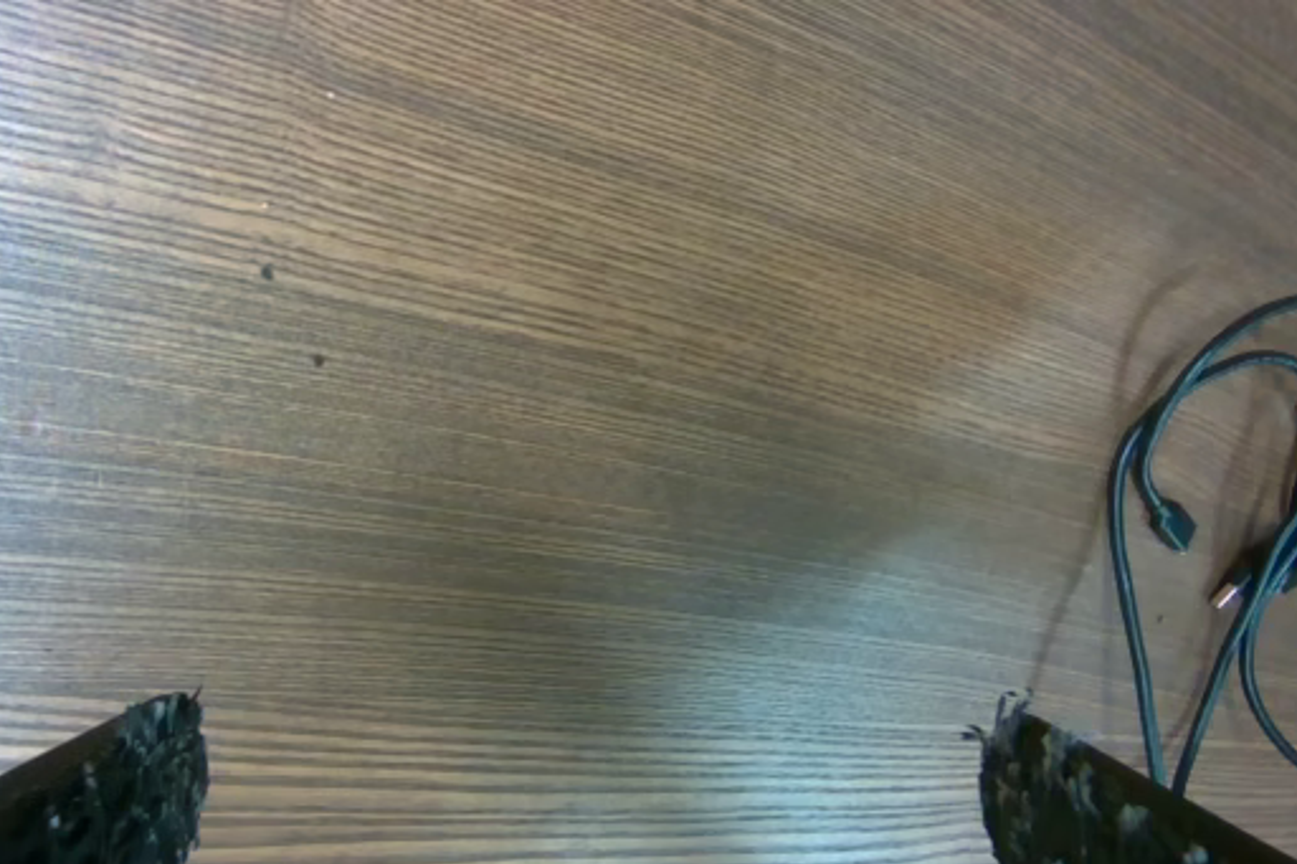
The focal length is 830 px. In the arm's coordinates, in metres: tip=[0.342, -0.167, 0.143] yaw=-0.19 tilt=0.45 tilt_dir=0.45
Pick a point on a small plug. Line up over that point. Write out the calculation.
Small plug: at (1171, 520)
Spot straight below the gripper: (408, 475)
Offset right in the image ≈ 0.327 m
Offset up in the image ≈ -0.041 m
Image right, in the arm's axes = (cos(yaw), sin(yaw)) = (cos(-0.19), sin(-0.19)) = (0.982, -0.189)
Image up, in the arm's axes = (-sin(yaw), cos(yaw)) = (0.189, 0.982)
Move = offset right * image right + offset up * image up = 0.327 * (0.982, -0.189) + (-0.041) * (0.189, 0.982) = (0.313, -0.102) m
Goal = tip + move = (0.342, -0.167) + (0.313, -0.102) = (0.655, -0.269) m
Length of the move = sqrt(0.313^2 + (-0.102)^2) = 0.329 m
Lined up before the move (within 0.02 m)? 0.329 >= 0.02, so no
